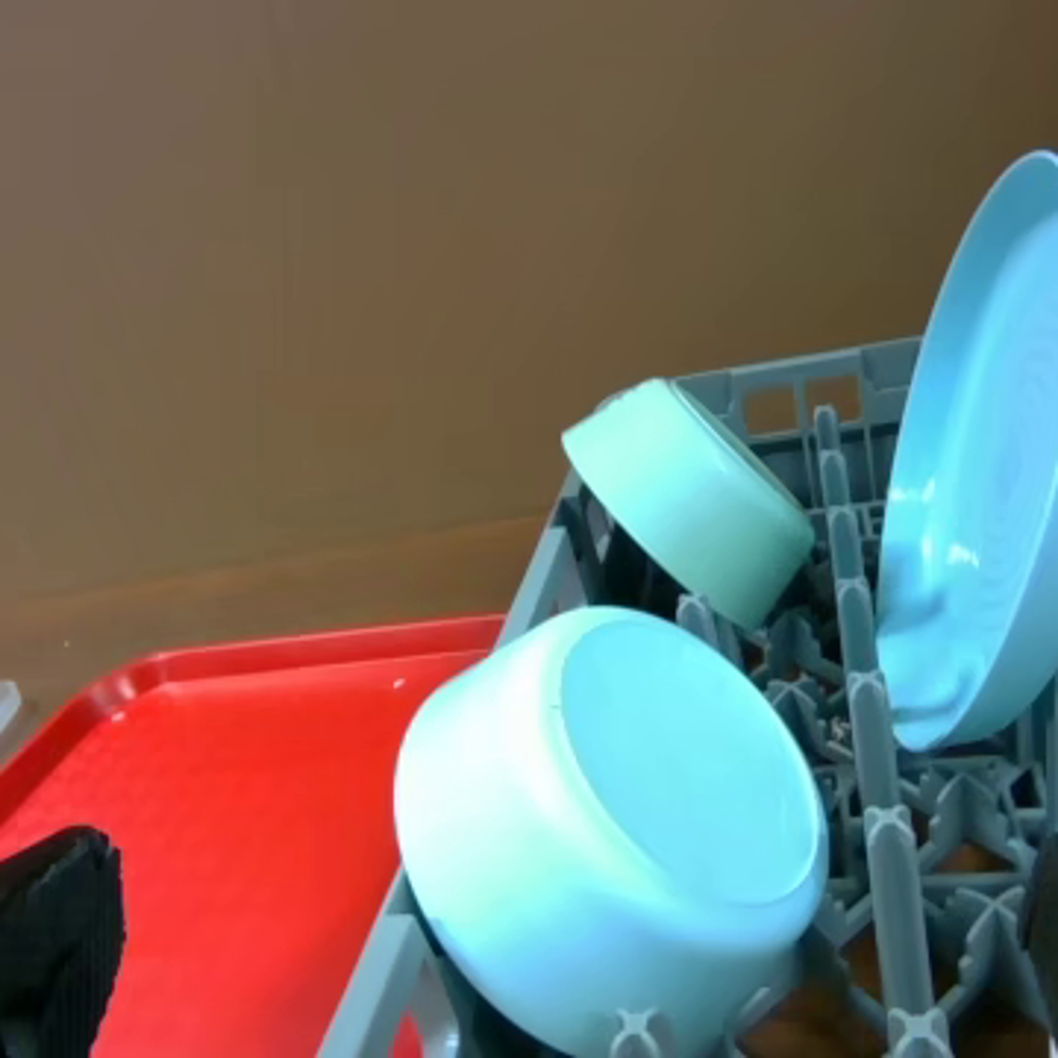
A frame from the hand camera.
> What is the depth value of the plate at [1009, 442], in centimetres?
33.3
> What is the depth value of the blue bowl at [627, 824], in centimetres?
21.0
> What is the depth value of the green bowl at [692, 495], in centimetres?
35.9
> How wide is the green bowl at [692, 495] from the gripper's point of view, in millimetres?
56
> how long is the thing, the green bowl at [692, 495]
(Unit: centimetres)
10.2
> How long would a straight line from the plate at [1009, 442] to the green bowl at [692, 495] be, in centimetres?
11.3
